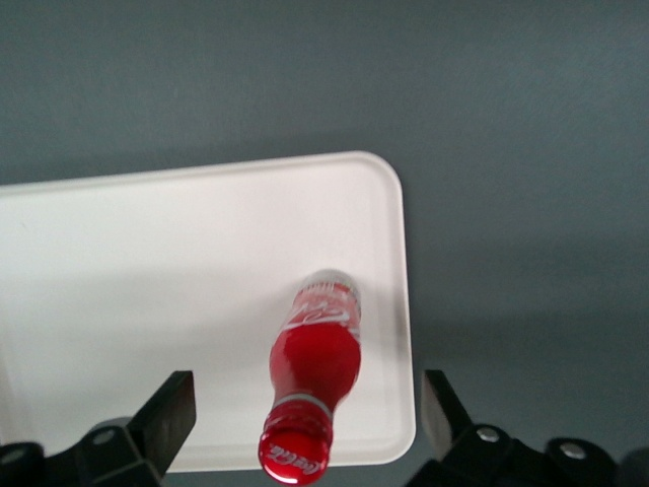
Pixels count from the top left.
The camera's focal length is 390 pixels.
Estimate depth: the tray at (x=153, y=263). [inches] 12.2
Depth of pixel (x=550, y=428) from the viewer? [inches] 12.6
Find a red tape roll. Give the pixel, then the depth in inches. no red tape roll visible
